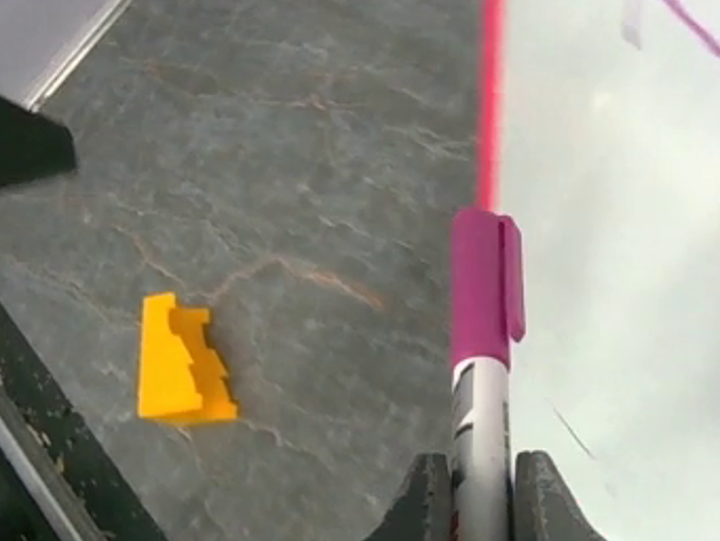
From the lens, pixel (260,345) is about 19 in away.
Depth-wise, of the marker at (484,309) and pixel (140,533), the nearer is the marker at (484,309).
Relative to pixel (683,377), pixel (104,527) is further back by 9 in.
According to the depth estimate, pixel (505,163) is 11 in from the camera.
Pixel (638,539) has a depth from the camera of 13 in.
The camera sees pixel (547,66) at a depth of 10 in.
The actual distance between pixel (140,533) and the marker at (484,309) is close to 15 in.
